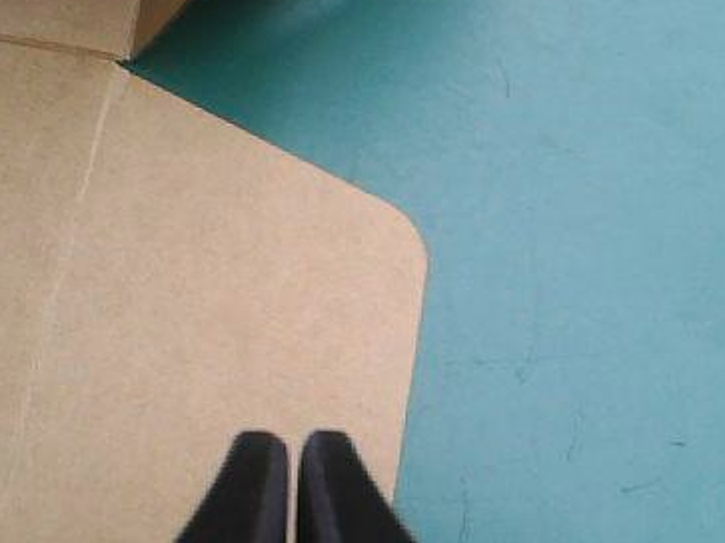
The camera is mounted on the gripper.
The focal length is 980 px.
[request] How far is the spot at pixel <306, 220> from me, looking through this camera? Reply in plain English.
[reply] From the viewpoint of this photo, the spot at pixel <306, 220> is 27.2 cm away.
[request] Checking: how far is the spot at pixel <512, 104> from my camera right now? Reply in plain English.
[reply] From the viewpoint of this photo, the spot at pixel <512, 104> is 28.6 cm away.
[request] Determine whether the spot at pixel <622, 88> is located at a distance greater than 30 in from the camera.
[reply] No
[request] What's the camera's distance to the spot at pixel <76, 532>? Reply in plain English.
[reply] The spot at pixel <76, 532> lies at roughly 24.7 cm from the camera.
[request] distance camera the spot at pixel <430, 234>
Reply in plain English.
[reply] Along the camera's viewing axis, the spot at pixel <430, 234> is 27.5 cm out.
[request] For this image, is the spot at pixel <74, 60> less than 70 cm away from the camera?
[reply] Yes
